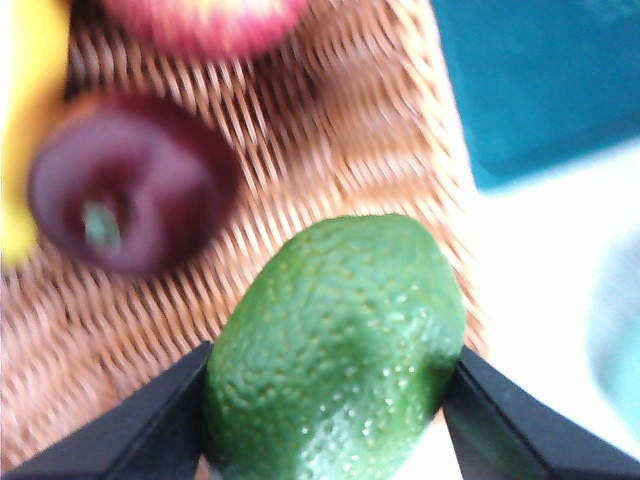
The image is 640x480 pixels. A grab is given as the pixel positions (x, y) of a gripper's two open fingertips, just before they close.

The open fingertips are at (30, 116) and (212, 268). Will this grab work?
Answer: Yes

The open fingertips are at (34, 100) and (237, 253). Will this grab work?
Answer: Yes

